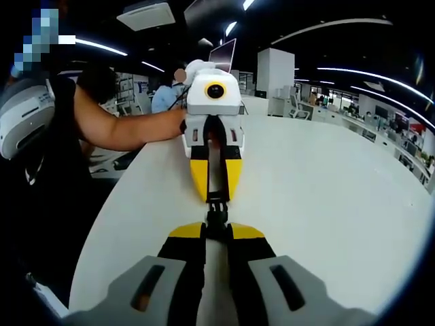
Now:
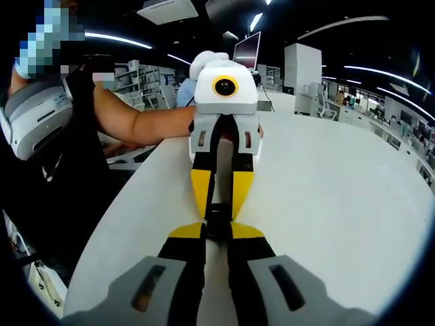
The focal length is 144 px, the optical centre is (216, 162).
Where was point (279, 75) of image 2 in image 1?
[252, 80]
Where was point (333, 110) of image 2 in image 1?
[306, 111]
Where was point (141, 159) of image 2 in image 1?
[121, 167]
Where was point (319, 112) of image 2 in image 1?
[291, 113]
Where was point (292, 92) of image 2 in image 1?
[265, 96]
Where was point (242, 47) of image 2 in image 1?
[217, 54]
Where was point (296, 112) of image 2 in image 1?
[268, 115]
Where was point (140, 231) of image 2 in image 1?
[140, 230]
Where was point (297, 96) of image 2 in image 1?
[269, 99]
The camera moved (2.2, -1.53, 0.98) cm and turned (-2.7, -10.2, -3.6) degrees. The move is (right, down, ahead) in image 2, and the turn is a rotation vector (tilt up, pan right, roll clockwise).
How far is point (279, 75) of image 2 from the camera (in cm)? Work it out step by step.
Same point in image 1: (252, 80)
Lens distortion: too large to triangulate
Estimated depth: about 457.4 cm
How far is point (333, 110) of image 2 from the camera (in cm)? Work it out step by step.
Same point in image 1: (306, 111)
Lens distortion: too large to triangulate
Estimated depth: about 221.2 cm
